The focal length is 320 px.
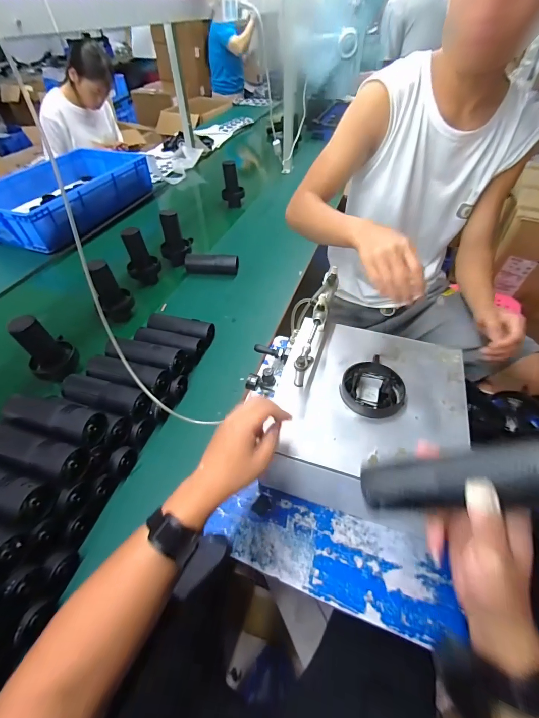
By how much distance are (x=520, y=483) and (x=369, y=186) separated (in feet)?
2.193

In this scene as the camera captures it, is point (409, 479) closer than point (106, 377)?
Yes

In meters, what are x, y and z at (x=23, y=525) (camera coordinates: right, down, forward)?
(-0.325, 0.219, 0.418)

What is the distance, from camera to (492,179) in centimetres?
68.4

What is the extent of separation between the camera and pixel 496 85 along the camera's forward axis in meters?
0.602

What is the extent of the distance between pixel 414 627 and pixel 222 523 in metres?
0.319

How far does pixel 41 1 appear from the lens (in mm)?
466

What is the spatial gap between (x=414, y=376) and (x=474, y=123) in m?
0.533

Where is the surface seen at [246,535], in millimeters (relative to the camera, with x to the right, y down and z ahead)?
(-39, 297, 534)

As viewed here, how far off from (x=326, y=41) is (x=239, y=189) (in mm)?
646

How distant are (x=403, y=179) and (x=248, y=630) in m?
1.346

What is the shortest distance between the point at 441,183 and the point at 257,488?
750mm

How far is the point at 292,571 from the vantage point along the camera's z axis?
49.5 centimetres

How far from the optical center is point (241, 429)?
386 mm

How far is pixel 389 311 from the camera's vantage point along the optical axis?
2.810 ft

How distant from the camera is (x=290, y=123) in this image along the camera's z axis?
1576 mm

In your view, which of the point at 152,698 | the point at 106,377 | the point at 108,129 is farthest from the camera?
the point at 108,129

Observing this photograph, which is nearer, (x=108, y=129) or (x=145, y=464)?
(x=145, y=464)

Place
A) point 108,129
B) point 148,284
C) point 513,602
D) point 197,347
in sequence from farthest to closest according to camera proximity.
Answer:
point 108,129 > point 148,284 > point 197,347 > point 513,602

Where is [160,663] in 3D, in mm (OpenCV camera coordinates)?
(-172, 480, 500)

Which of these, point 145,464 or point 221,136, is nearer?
point 145,464

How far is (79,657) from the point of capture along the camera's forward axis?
29.5 centimetres

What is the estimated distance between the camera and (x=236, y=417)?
397mm
